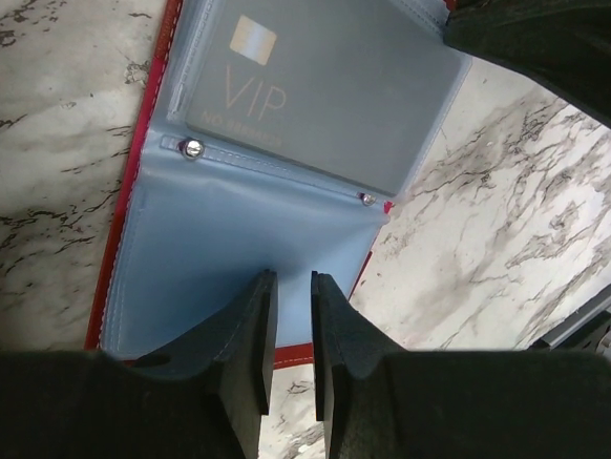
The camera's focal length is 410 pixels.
The picture puts the spot at [362, 189] at a depth of 15.1cm.
The spot at [61, 172] sits 10.9cm from the camera.
Measured in 3D, the distance from the spot at [111, 212] to the spot at [53, 86] is 3.6cm.
The spot at [249, 450] has a depth from the camera of 10.1cm.
Relative to the camera, the spot at [463, 183] is deeper than the spot at [53, 86] by 9.6cm.
From the spot at [463, 183] to the spot at [113, 46] it is 15.6cm.
The depth at the spot at [113, 46] is 10.2cm.
